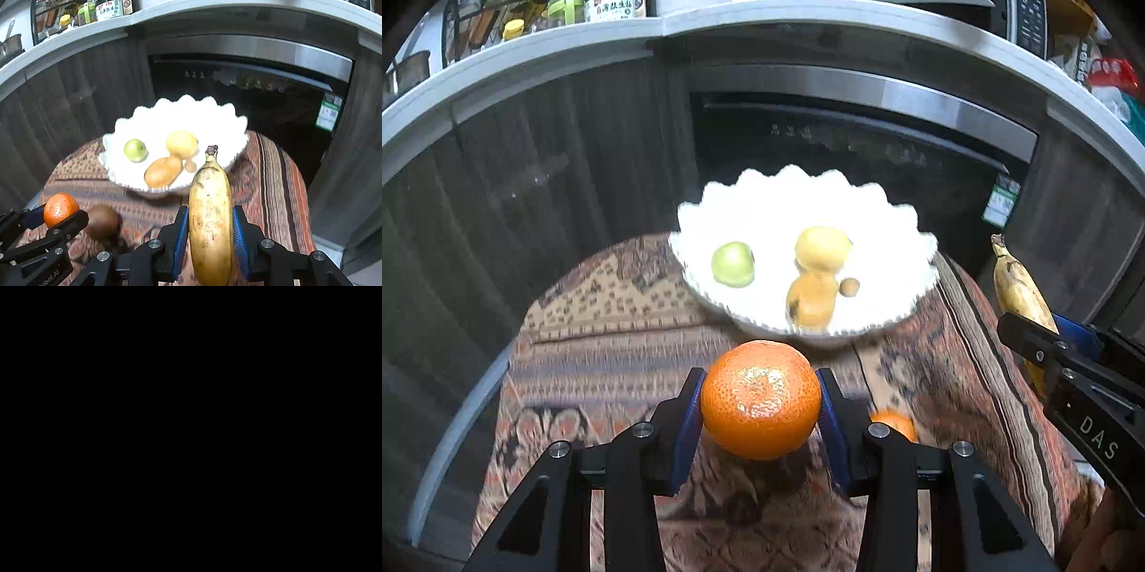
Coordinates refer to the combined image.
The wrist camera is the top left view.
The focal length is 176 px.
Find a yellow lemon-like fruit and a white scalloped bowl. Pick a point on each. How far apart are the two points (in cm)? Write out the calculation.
Yellow lemon-like fruit: pixel (181, 143), depth ≈ 31.5 cm
White scalloped bowl: pixel (236, 128), depth ≈ 33.3 cm
Offset in the image plane ≈ 10.8 cm
Depth offset = 33.3 − 31.5 = 1.8 cm
Straight-line distance = √(offset in the image plane² + depth offset²) = √(10.8² + 1.8²) = 10.9 cm
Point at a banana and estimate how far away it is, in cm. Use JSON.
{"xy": [210, 224], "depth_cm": 9.8}
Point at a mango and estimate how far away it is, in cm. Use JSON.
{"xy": [164, 171], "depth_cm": 27.8}
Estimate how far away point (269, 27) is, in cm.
26.5
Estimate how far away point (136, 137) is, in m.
0.37
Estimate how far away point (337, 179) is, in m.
0.39
